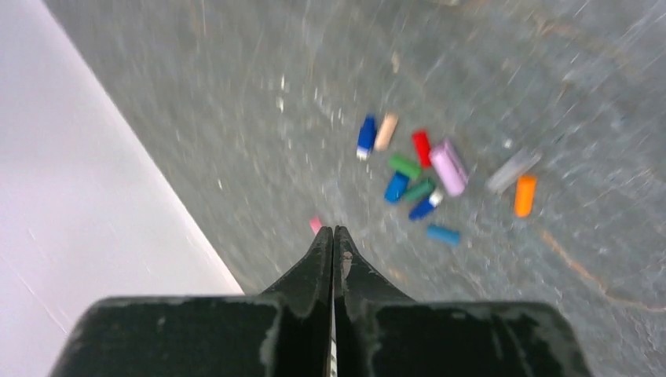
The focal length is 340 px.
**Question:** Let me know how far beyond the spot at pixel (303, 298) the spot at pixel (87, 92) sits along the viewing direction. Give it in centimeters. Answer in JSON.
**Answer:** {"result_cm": 50.8}

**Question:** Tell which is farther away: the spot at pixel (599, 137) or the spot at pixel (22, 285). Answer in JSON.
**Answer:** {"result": "spot at pixel (22, 285)"}

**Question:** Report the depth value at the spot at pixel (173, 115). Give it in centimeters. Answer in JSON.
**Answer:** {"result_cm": 49.1}

